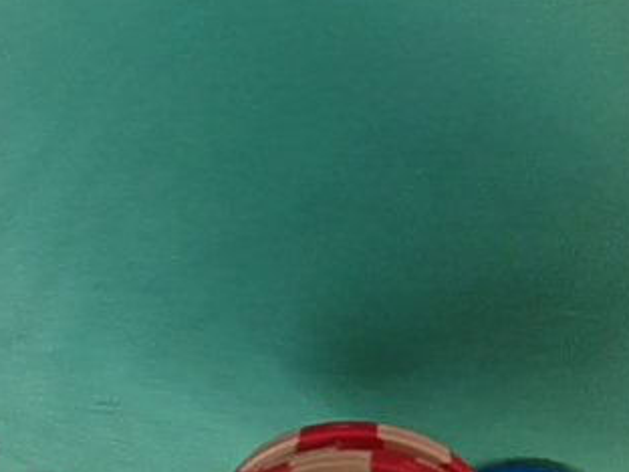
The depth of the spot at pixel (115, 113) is 0.12 m.
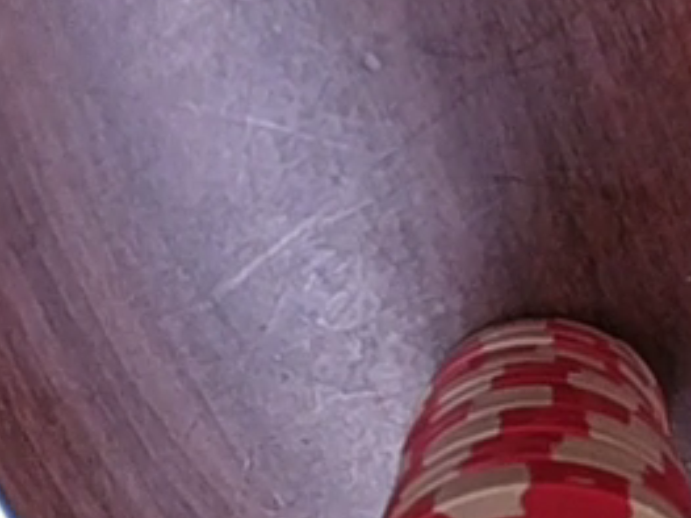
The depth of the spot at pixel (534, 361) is 0.12 m.
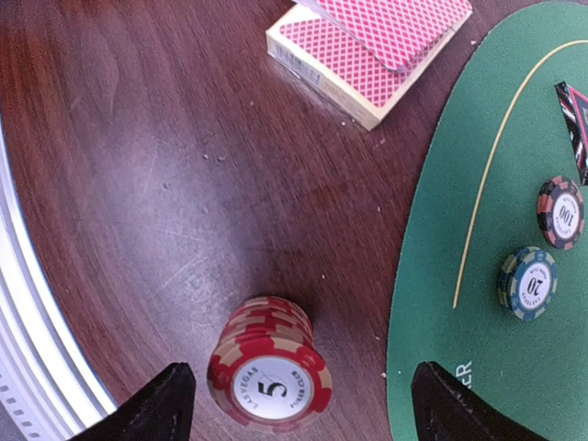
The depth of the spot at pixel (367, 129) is 0.14 m.
